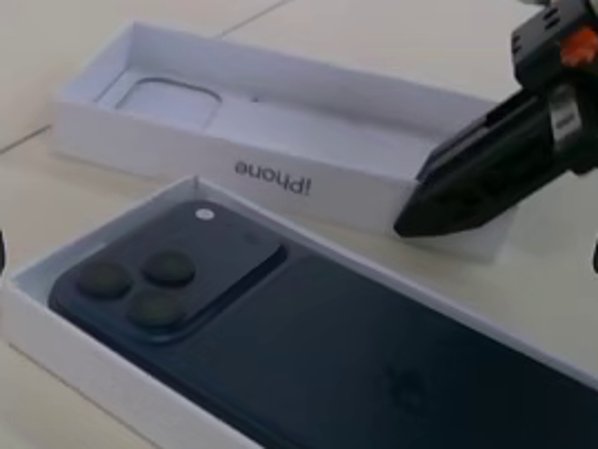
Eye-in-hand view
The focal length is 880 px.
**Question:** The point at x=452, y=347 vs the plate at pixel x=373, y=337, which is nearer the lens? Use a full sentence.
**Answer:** I don't see any plate in this image.

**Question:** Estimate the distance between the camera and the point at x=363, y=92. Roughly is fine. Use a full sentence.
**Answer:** In camera coordinates, the point at x=363, y=92 has a depth of 40 centimetres.

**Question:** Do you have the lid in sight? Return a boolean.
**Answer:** True

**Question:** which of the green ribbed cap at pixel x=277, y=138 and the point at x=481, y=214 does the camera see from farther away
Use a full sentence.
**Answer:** I can't find the green ribbed cap in this picture.

